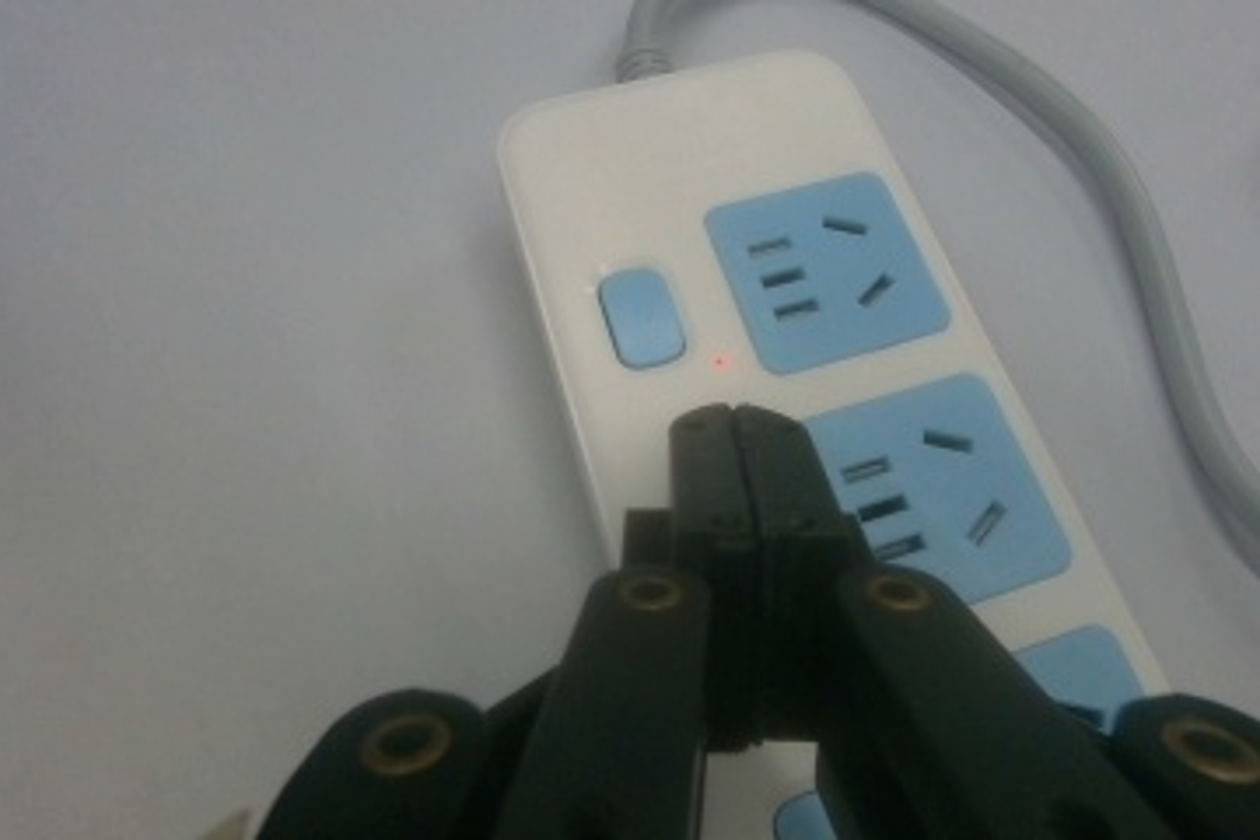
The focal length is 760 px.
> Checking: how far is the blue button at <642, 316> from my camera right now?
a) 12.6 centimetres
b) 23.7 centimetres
a)
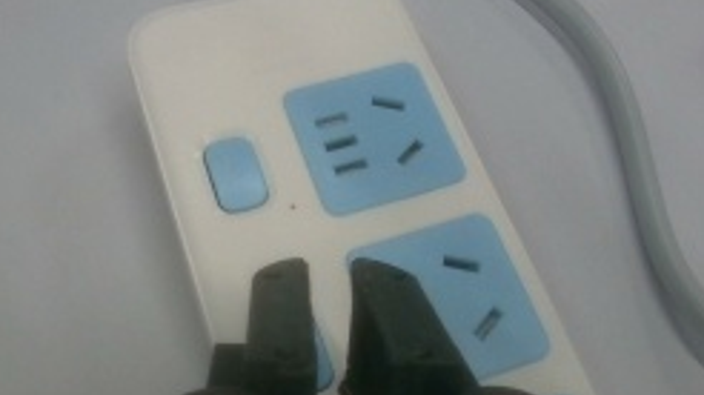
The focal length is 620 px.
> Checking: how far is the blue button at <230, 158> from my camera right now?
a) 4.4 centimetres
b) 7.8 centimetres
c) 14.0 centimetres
c)
